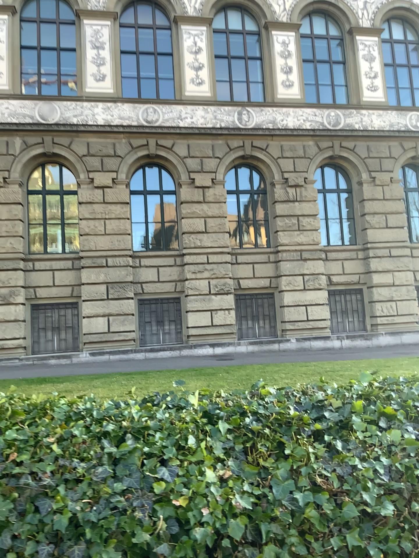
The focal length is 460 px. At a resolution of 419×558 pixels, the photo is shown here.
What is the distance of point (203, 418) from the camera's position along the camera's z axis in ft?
6.09

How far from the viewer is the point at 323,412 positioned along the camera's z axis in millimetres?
1920

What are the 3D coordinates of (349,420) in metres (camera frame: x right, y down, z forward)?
(0.56, 0.59, 1.84)

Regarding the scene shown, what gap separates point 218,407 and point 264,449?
1.10ft

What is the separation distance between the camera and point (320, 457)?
1632 millimetres

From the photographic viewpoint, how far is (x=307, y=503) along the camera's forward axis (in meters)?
1.48

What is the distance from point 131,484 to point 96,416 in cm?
41

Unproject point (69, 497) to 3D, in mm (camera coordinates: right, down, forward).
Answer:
(-421, 681, 1406)

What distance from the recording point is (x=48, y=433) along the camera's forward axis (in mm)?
1648

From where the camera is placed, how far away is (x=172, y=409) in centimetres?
193

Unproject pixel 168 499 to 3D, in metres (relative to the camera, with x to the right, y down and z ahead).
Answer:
(-0.12, 0.70, 1.43)

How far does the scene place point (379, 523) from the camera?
146 cm

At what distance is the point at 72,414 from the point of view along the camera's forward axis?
1809 millimetres

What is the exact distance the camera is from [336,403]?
6.50ft

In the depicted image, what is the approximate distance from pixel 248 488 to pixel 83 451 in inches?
22.3
